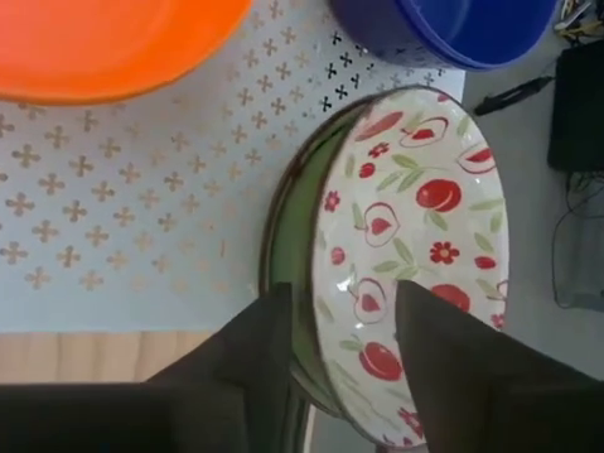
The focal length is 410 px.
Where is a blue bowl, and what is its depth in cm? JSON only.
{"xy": [469, 34], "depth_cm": 22.3}
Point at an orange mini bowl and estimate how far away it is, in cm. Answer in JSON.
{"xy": [47, 51], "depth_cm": 13.1}
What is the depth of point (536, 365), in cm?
6.4
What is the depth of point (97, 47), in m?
0.138
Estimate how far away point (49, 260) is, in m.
0.140
